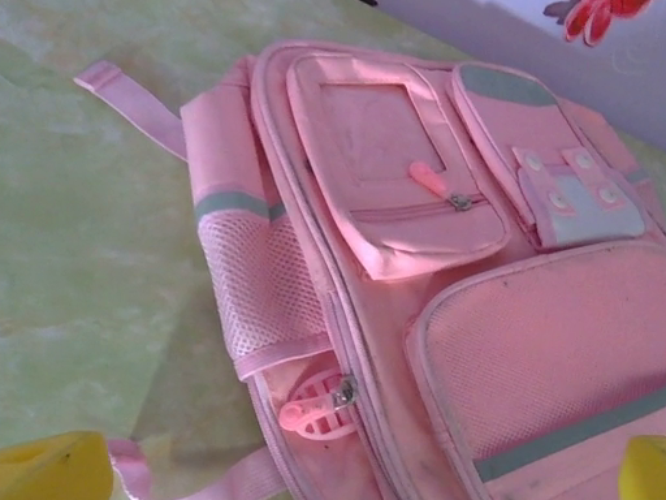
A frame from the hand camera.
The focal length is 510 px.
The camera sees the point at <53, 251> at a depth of 28 cm.
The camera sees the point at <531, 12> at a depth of 48 cm.
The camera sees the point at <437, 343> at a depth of 25 cm.
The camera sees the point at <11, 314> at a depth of 26 cm.
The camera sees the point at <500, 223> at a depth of 31 cm.
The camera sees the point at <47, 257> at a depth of 28 cm.
